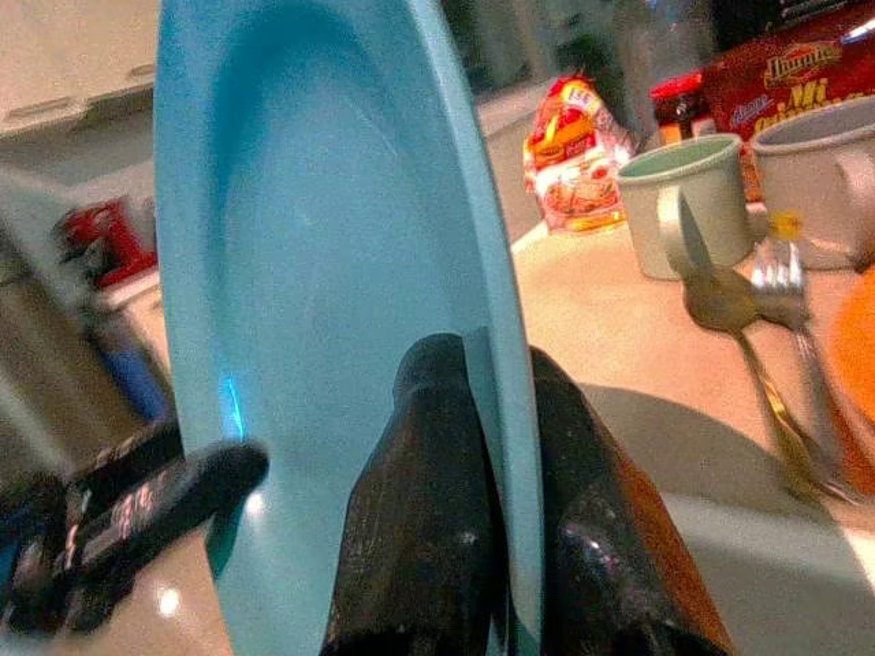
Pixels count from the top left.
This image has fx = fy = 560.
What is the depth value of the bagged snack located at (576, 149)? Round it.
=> about 54 centimeters
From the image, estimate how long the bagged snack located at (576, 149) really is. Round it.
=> about 16 centimeters
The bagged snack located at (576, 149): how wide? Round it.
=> about 11 centimeters
